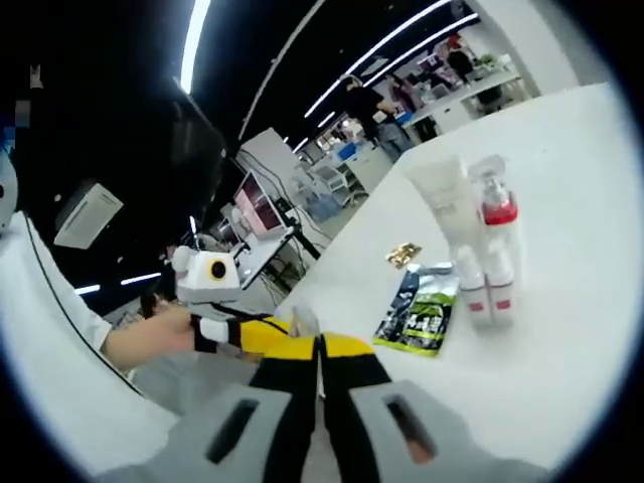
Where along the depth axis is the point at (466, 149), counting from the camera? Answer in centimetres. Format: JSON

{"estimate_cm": 55.7}

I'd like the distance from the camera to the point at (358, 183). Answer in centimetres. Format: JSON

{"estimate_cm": 346.1}

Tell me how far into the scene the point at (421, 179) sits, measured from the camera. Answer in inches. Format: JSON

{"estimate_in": 7.0}

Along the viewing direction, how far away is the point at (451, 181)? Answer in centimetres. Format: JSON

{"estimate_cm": 15.7}

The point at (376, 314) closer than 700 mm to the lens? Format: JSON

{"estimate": true}

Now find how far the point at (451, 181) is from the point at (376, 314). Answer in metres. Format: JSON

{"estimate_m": 0.252}

